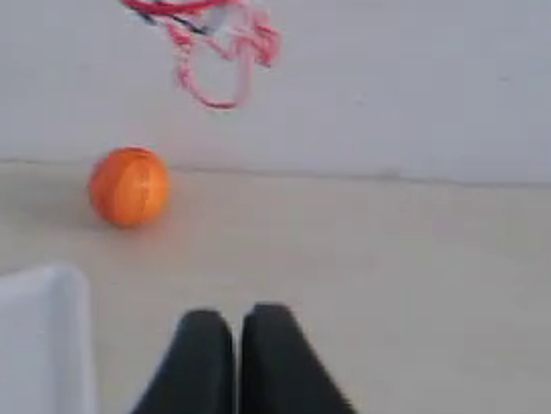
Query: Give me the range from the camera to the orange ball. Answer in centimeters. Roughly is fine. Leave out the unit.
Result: 72
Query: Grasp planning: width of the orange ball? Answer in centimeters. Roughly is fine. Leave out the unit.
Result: 6
